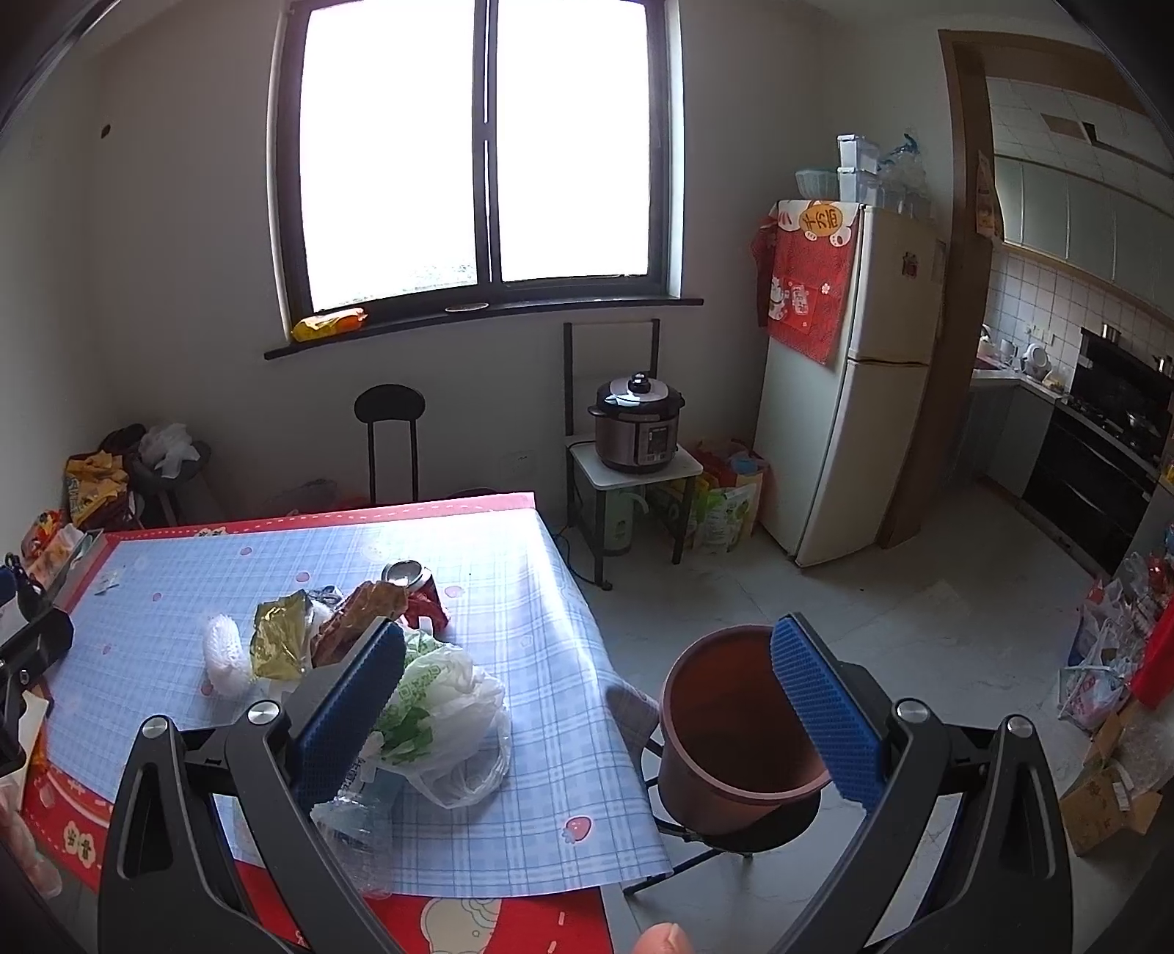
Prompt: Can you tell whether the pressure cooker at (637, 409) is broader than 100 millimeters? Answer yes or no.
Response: yes

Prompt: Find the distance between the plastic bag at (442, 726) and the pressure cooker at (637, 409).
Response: Estimated: 1090 millimeters.

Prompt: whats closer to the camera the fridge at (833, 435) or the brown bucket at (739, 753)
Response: The brown bucket is in front.

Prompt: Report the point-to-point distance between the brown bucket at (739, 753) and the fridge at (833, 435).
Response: Best guess: 1126 millimeters.

